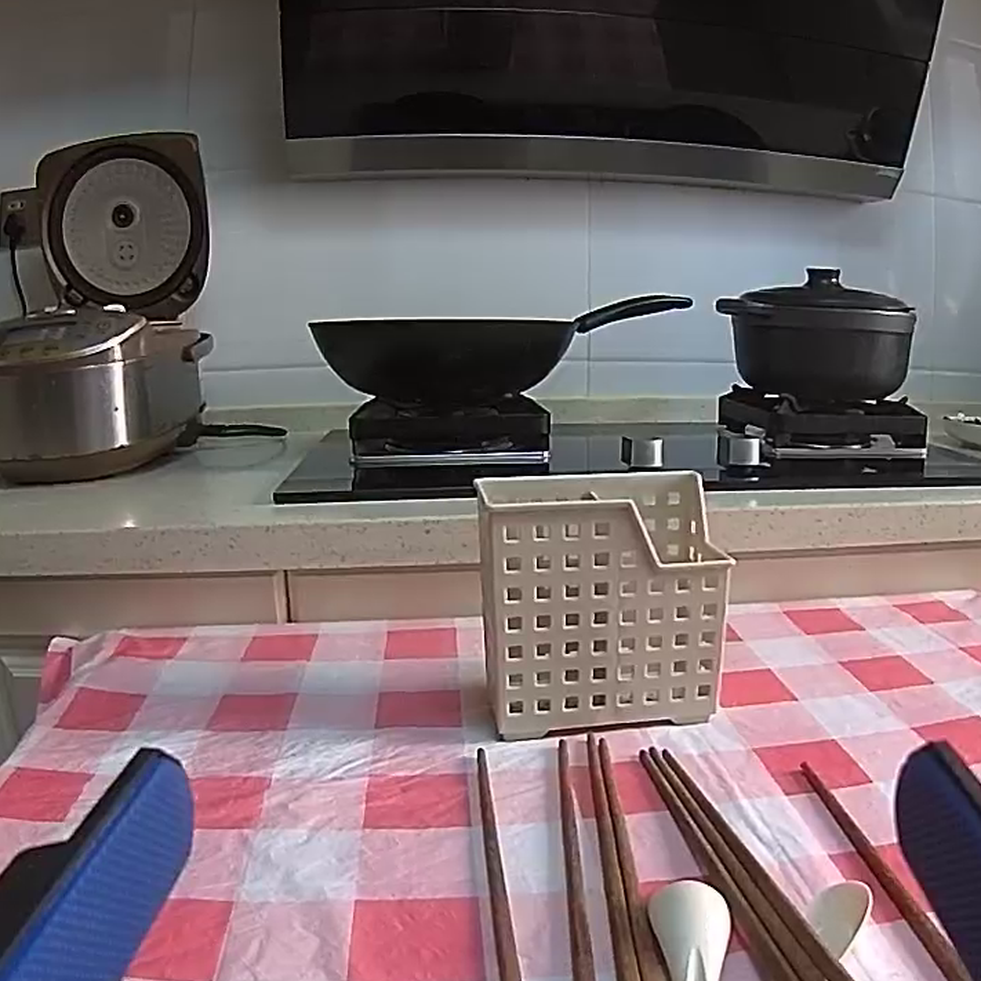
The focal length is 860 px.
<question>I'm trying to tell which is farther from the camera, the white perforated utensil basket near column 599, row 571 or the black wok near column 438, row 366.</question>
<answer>the black wok</answer>
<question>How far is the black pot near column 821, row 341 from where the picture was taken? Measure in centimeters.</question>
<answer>92.7 centimeters</answer>
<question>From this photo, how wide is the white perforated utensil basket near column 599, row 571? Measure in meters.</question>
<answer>0.147 meters</answer>
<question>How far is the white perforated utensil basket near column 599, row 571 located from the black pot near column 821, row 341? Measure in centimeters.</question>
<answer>56.7 centimeters</answer>
